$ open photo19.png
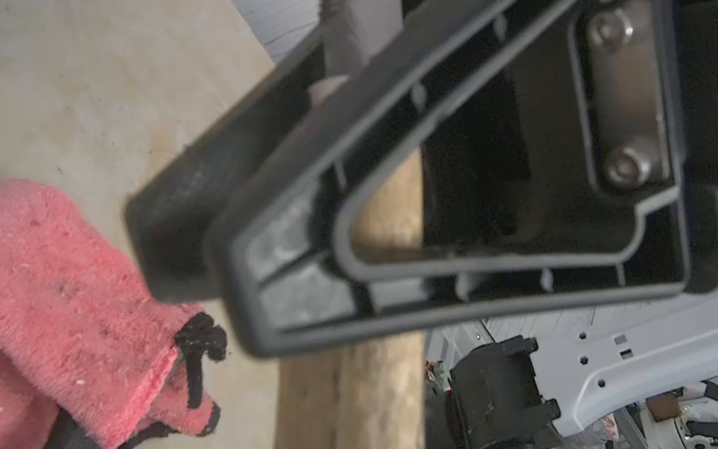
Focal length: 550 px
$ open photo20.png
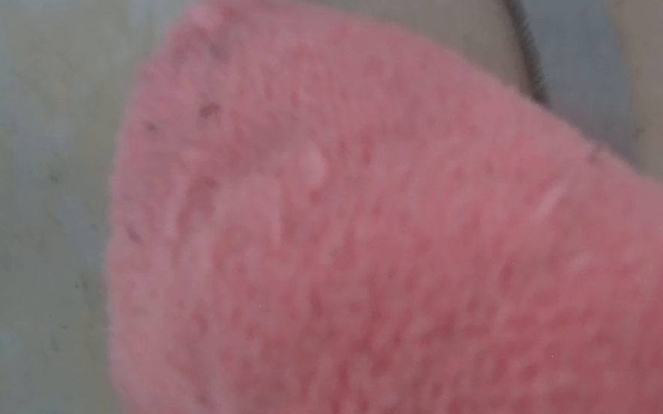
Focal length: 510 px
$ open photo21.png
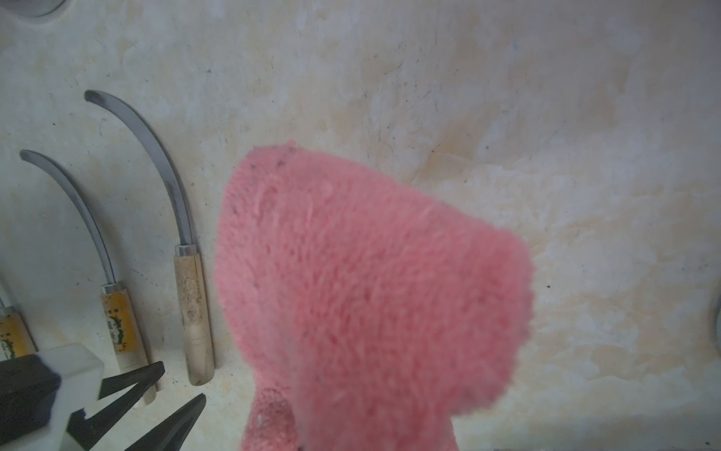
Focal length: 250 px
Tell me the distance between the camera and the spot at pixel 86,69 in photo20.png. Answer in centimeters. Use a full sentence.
The camera sees the spot at pixel 86,69 in photo20.png at a depth of 13.3 cm.

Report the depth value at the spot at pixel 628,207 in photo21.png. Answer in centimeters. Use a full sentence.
Looking through the camera, the spot at pixel 628,207 in photo21.png is about 16.6 cm away.

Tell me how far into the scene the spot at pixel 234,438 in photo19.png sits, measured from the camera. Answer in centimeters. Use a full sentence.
The distance between the lens and the spot at pixel 234,438 in photo19.png is 37.5 cm.

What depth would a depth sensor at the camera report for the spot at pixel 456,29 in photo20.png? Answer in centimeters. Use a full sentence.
The depth at the spot at pixel 456,29 in photo20.png is 8.7 cm.

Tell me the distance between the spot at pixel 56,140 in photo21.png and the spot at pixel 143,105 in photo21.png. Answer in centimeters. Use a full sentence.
From the spot at pixel 56,140 in photo21.png to the spot at pixel 143,105 in photo21.png it is 11.4 cm.

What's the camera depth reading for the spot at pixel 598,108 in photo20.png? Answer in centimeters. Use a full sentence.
In camera coordinates, the spot at pixel 598,108 in photo20.png has a depth of 7.5 cm.

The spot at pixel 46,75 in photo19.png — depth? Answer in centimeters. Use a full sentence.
The distance from the camera to the spot at pixel 46,75 in photo19.png is 35.9 cm.

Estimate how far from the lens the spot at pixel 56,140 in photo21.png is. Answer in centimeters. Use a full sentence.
Seen from the camera, the spot at pixel 56,140 in photo21.png lies at a depth of 25.0 cm.

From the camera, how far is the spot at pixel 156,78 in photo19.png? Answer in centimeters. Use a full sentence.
The depth at the spot at pixel 156,78 in photo19.png is 44.6 cm.

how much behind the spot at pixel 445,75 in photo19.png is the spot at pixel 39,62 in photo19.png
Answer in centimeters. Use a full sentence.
The spot at pixel 39,62 in photo19.png is more remote from the camera than the spot at pixel 445,75 in photo19.png by 28.2 cm.

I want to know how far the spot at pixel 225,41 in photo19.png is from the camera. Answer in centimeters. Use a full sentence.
The spot at pixel 225,41 in photo19.png sits 56.0 cm from the camera.

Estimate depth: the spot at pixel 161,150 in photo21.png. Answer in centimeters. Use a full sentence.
Measured from the camera, the spot at pixel 161,150 in photo21.png is 22.7 cm away.

